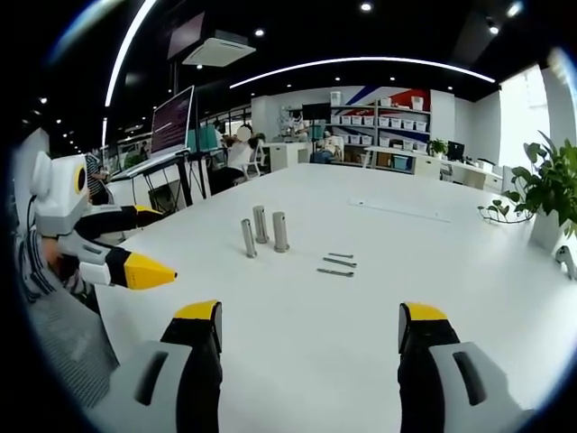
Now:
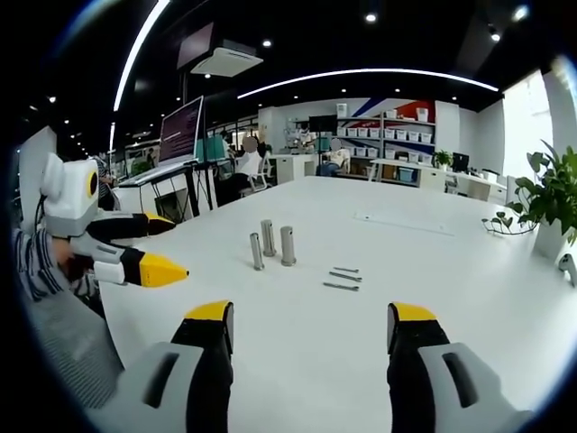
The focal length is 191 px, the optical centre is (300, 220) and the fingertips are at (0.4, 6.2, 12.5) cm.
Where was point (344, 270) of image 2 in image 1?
[338, 256]
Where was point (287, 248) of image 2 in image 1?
[279, 234]
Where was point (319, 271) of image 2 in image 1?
[313, 257]
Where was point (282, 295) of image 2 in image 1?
[275, 283]
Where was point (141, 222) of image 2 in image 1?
[129, 214]
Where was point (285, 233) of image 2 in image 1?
[277, 218]
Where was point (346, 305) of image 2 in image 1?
[342, 292]
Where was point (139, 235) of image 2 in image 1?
[129, 228]
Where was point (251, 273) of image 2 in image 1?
[243, 261]
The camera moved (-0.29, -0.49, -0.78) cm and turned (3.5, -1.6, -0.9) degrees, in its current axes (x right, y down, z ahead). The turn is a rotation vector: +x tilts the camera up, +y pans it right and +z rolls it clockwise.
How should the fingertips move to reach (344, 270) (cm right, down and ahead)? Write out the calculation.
Same point in image 1: (338, 256)
Lens distortion: small
Corrected for the turn = (338, 256) rotated by (-3.5, 1.6, 0.9) degrees = (343, 269)
Disparity in x = 343 - 344 = -1 px, too small to triangulate
Depth by eye ≈ 29.5 cm
Right of the camera ≈ 7.1 cm
Down from the camera ≈ 8.1 cm
From the fingertips = (right, down, depth) - fingertips = (7.1, 8.1, 29.5) - (0.4, 6.2, 12.5) = (6.7, 1.9, 17.0) cm
Between the fingers? no
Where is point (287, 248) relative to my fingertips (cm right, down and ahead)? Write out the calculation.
Same point in image 1: (279, 234)
Lens distortion: small
Corrected for the turn = (279, 234) rotated by (-3.5, 1.6, 0.9) degrees = (284, 245)
Disparity in x = 284 - 287 = -3 px, too small to triangulate
Depth by eye ≈ 30.4 cm
Right of the camera = (x - centre x) * depth / focal length = (287 - 300) * 30.4 / 191 = -2.1 cm
Down from the camera = (y - centre y) * depth / focal length = (248 - 220) * 30.4 / 191 = 4.5 cm
From the fingertips = (right, down, depth) - fingertips = (-2.1, 4.5, 30.4) - (0.4, 6.2, 12.5) = (-2.5, -1.7, 17.9) cm
Between the fingers? no
